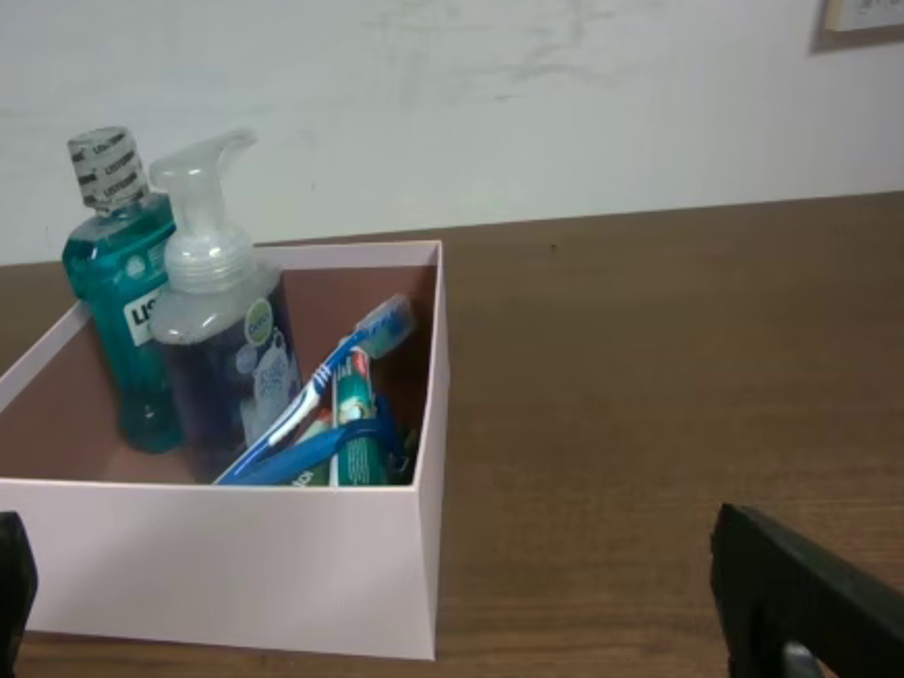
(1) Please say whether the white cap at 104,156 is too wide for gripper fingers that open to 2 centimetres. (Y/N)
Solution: Y
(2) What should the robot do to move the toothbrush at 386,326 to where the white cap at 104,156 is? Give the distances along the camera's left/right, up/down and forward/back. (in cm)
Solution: 14.1 to the left / 8.6 up / 5.7 back
